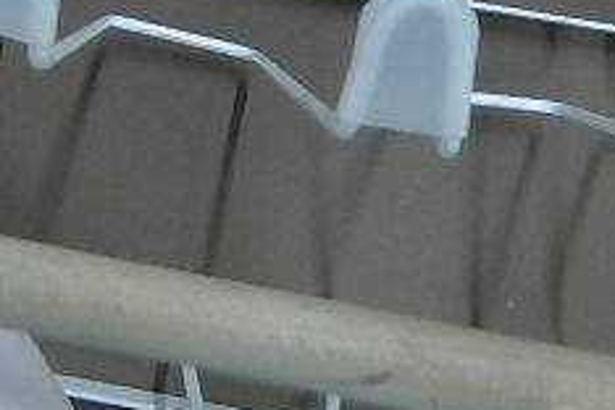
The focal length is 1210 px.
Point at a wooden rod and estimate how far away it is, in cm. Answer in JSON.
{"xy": [53, 293], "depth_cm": 18.1}
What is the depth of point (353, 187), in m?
0.351
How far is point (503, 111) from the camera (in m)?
0.349
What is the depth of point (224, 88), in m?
0.352
